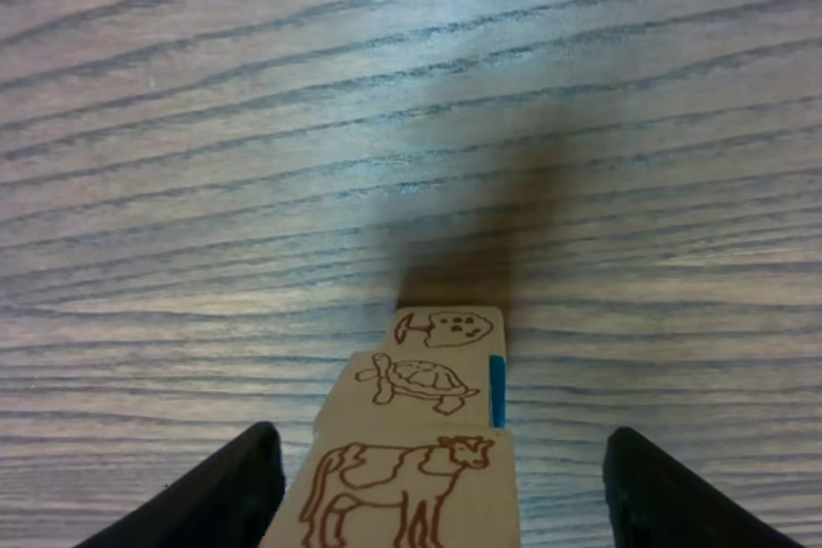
lateral offset of the tower located at [428, 379] from the gripper fingers?
0.5 centimeters to the left
How far ahead of the fingertips, along the gripper's axis, is the tower located at [428, 379]?
0.9 centimeters
